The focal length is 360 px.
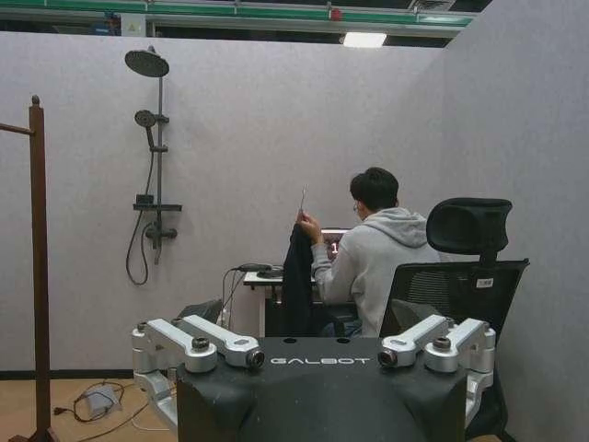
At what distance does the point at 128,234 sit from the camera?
224.0cm

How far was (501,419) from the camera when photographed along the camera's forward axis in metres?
1.20

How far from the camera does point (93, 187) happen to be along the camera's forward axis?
87.44 inches

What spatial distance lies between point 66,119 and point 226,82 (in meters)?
1.01

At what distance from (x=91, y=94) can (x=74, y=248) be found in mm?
956

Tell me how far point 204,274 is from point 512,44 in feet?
6.65

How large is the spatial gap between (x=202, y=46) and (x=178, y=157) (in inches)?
27.49

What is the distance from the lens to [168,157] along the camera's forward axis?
2.24 meters

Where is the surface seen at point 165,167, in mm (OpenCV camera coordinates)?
(-781, -350, 2238)

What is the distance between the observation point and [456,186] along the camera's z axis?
210.5 centimetres

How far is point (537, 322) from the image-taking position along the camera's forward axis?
4.801ft

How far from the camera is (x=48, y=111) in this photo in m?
2.19

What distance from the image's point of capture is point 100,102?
2.21 meters

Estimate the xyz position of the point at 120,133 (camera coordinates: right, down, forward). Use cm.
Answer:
(-105.5, -55.9, 221.8)

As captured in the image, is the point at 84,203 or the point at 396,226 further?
the point at 84,203

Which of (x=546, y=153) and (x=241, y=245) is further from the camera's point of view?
(x=241, y=245)

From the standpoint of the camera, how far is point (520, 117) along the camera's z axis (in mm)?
1581

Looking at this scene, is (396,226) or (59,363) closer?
(396,226)

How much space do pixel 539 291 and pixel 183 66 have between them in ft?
7.29

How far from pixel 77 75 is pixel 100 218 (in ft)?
2.92

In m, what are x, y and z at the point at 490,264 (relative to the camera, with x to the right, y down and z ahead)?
(0.538, 0.112, 0.972)
